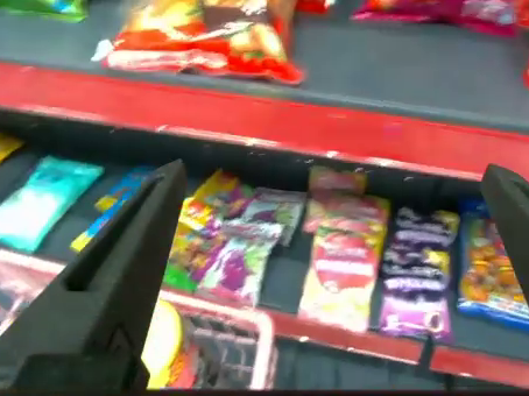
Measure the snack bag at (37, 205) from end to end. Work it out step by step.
Physical size ≈ 20.1 cm
Opposite edges: (1, 243), (79, 163)
Size in pixels = sqrt((79 - 1)^2 + (243 - 163)^2) = 112 px
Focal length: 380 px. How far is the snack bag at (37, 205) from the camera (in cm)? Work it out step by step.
Depth = focal length * physical size / size in pixels = 380 * 20.1 / 112 = 68.2 cm
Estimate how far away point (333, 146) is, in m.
0.31
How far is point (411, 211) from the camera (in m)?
0.73
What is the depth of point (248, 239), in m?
0.67
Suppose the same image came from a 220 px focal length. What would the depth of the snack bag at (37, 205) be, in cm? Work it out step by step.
Depth = focal length * physical size / size in pixels = 220 * 20.1 / 112 = 39.5 cm
